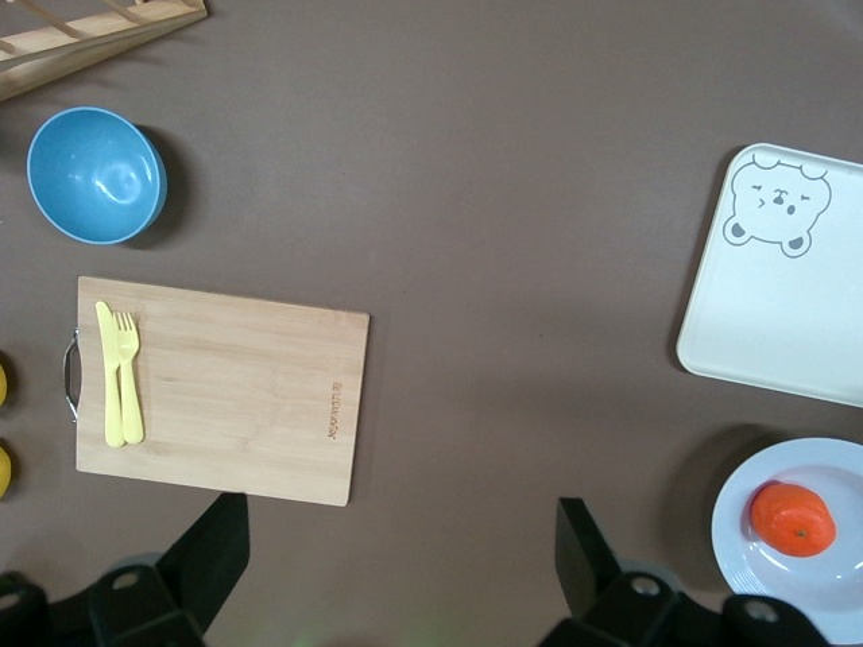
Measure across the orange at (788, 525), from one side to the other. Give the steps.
Actual span ~ 8.2 cm
Edges: (774, 549), (811, 491)
Span in pixels = sqrt((811 - 774)**2 + (549 - 491)**2) = 69 px
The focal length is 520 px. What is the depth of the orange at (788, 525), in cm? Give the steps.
Distance from the camera = focal length * actual span / span in pixels = 520 * 8.2 / 69 = 61.8 cm
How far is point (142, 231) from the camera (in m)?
0.54
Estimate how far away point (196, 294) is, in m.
0.59
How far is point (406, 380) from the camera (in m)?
0.62
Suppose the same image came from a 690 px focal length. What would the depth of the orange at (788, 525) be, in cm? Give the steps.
Distance from the camera = focal length * actual span / span in pixels = 690 * 8.2 / 69 = 82.0 cm
